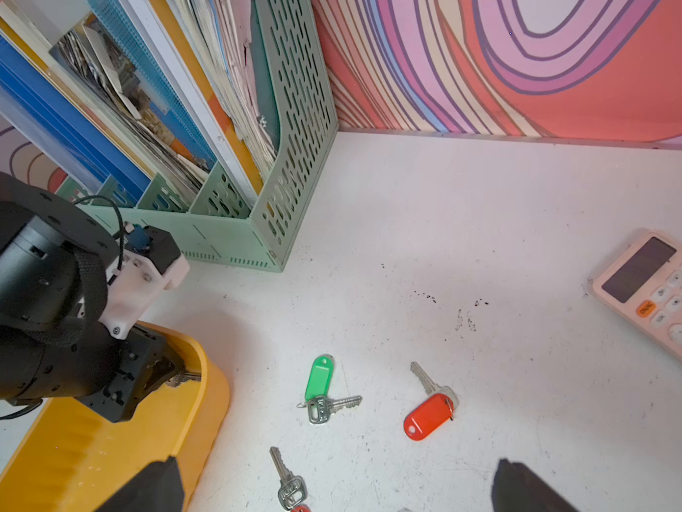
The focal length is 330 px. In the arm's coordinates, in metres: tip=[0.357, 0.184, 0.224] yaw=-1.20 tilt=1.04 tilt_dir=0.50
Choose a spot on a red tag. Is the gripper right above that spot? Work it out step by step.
Red tag: pixel (434, 410)
Where the gripper would land: (395, 505)
Gap right in the picture ≈ 0.039 m
Gap up in the picture ≈ 0.067 m
Picture right, in the arm's axes = (cos(yaw), sin(yaw)) = (cos(-1.20), sin(-1.20)) = (0.362, -0.932)
Picture up, in the arm's axes = (-sin(yaw), cos(yaw)) = (0.932, 0.362)
Move = gap right × picture right + gap up × picture up = 0.039 × (0.362, -0.932) + 0.067 × (0.932, 0.362) = (0.077, -0.012) m
Goal = tip + move = (0.357, 0.184) + (0.077, -0.012) = (0.434, 0.172) m
Length of the move = √(0.077² + (-0.012)²) = 0.078 m
Lined up (within 0.02 m)? 0.078 ≥ 0.02, so no
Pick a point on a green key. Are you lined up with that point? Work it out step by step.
Green key: pixel (320, 377)
Where the gripper would land: (395, 505)
Gap right in the picture ≈ -0.068 m
Gap up in the picture ≈ 0.103 m
Picture right, in the arm's axes = (cos(yaw), sin(yaw)) = (cos(-1.20), sin(-1.20)) = (0.362, -0.932)
Picture up, in the arm's axes = (-sin(yaw), cos(yaw)) = (0.932, 0.362)
Move = gap right × picture right + gap up × picture up = -0.068 × (0.362, -0.932) + 0.103 × (0.932, 0.362) = (0.071, 0.101) m
Goal = tip + move = (0.357, 0.184) + (0.071, 0.101) = (0.428, 0.285) m
Length of the move = √(0.071² + 0.101²) = 0.123 m
Lined up (within 0.02 m)? 0.123 ≥ 0.02, so no
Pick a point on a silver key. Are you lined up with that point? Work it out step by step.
Silver key: pixel (320, 406)
Where the gripper would land: (395, 505)
Gap right in the picture ≈ -0.068 m
Gap up in the picture ≈ 0.077 m
Picture right, in the arm's axes = (cos(yaw), sin(yaw)) = (cos(-1.20), sin(-1.20)) = (0.362, -0.932)
Picture up, in the arm's axes = (-sin(yaw), cos(yaw)) = (0.932, 0.362)
Move = gap right × picture right + gap up × picture up = -0.068 × (0.362, -0.932) + 0.077 × (0.932, 0.362) = (0.047, 0.091) m
Goal = tip + move = (0.357, 0.184) + (0.047, 0.091) = (0.404, 0.275) m
Length of the move = √(0.047² + 0.091²) = 0.102 m
Lined up (within 0.02 m)? 0.102 ≥ 0.02, so no
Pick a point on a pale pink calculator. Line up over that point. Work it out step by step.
Pale pink calculator: pixel (660, 296)
Where the gripper would land: (395, 505)
Gap right in the picture ≈ 0.239 m
Gap up in the picture ≈ 0.145 m
Picture right, in the arm's axes = (cos(yaw), sin(yaw)) = (cos(-1.20), sin(-1.20)) = (0.362, -0.932)
Picture up, in the arm's axes = (-sin(yaw), cos(yaw)) = (0.932, 0.362)
Move = gap right × picture right + gap up × picture up = 0.239 × (0.362, -0.932) + 0.145 × (0.932, 0.362) = (0.222, -0.170) m
Goal = tip + move = (0.357, 0.184) + (0.222, -0.170) = (0.579, 0.014) m
Length of the move = √(0.222² + (-0.170)²) = 0.280 m
Lined up already (within 0.02 m)? 0.280 ≥ 0.02, so no
